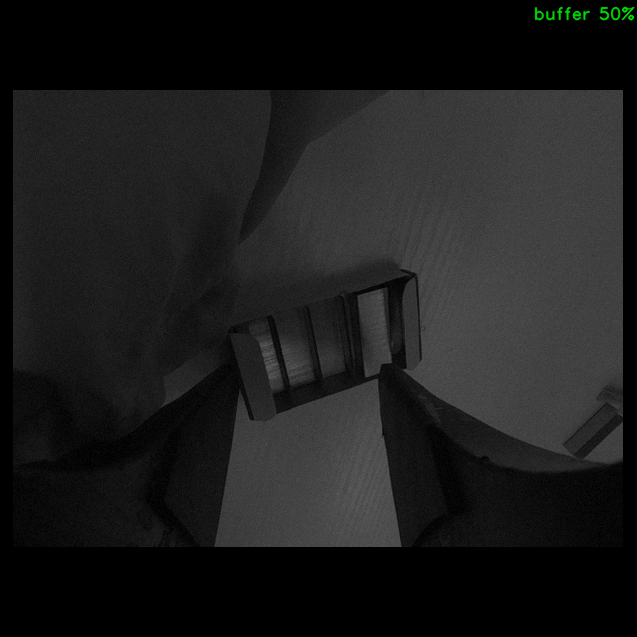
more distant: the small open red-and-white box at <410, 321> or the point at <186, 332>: the small open red-and-white box at <410, 321>
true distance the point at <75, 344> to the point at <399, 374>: 0.09 m
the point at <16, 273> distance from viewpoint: 0.08 m
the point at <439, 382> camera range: 0.19 m
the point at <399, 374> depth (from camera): 0.13 m
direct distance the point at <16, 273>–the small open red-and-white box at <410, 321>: 0.12 m
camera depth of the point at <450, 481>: 0.07 m
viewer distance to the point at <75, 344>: 0.09 m
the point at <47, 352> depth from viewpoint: 0.08 m
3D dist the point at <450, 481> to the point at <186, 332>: 0.09 m
